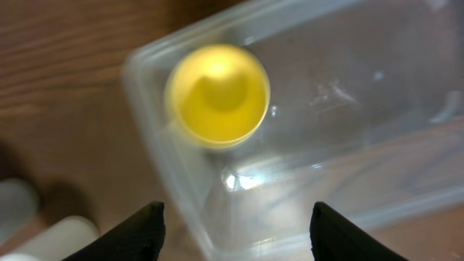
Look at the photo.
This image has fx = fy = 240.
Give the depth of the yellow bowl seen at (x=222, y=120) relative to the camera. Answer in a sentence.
Seen from the camera, the yellow bowl lies at a depth of 18.2 centimetres.
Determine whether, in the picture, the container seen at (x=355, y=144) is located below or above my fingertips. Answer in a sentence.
The container seen at (x=355, y=144) appears above the fingertips in the picture.
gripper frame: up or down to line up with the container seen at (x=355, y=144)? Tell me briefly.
Shift down.
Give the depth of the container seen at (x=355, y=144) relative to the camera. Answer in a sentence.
Seen from the camera, the container seen at (x=355, y=144) lies at a depth of 27.4 centimetres.
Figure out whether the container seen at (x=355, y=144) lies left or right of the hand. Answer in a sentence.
Relative to my fingers, the container seen at (x=355, y=144) is on my right.
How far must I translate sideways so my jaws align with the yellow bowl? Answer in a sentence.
Centering the tool tip on the yellow bowl calls for a sideways translation of 0.8 centimetres left.
